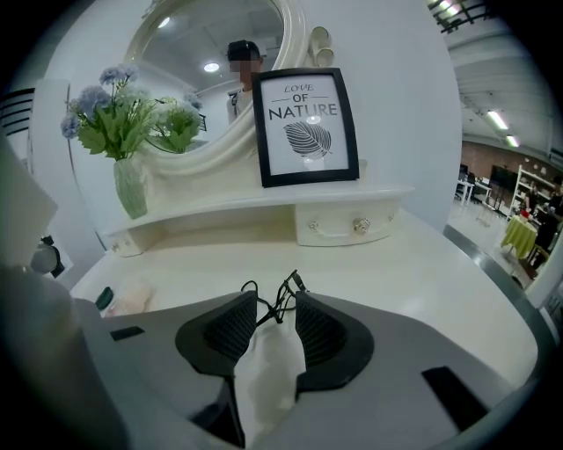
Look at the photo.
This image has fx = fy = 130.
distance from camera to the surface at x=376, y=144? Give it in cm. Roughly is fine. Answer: about 23 centimeters
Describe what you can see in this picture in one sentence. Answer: A gripper with black fingertips is over a cream-coloured dressing table with a round-framed mirror, a vase of blue flowers, a black-framed leaf print and a small dark object between the fingertips, with a larger room visible to the right.
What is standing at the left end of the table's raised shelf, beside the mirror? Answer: A green vase of blue flowers
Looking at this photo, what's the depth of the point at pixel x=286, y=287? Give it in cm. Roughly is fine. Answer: about 14 centimeters
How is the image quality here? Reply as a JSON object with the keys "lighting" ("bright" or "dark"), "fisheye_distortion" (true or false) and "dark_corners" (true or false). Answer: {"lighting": "bright", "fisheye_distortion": true, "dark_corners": true}
